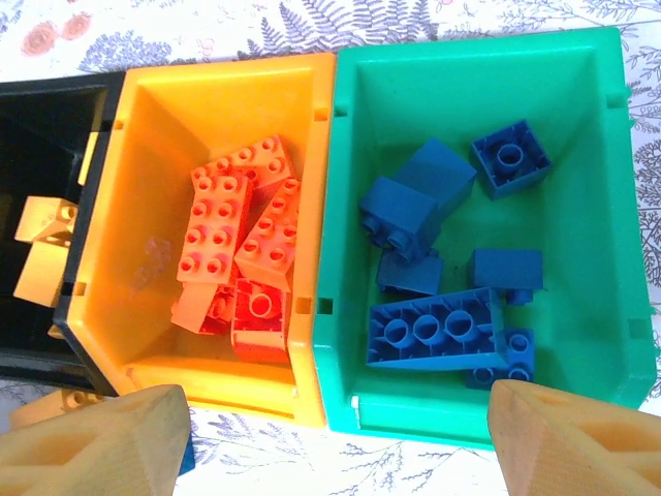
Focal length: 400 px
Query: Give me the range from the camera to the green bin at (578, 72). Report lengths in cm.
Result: The green bin at (578, 72) sits about 17.6 cm away.
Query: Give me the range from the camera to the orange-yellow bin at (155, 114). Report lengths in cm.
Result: The orange-yellow bin at (155, 114) sits about 23.0 cm away.
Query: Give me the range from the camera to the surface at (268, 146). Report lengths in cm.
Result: The surface at (268, 146) sits about 25.5 cm away.
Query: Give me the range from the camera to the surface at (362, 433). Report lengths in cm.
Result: The surface at (362, 433) sits about 19.1 cm away.
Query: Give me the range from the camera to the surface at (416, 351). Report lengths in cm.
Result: The surface at (416, 351) sits about 19.6 cm away.
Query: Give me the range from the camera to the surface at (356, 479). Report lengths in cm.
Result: The surface at (356, 479) sits about 21.8 cm away.
